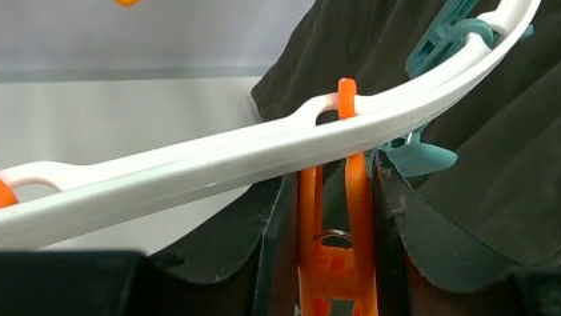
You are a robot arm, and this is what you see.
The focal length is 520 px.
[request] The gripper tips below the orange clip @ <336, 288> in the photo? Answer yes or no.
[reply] no
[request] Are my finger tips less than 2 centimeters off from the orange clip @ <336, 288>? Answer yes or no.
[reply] no
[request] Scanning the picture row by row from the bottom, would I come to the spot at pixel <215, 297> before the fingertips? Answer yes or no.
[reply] yes
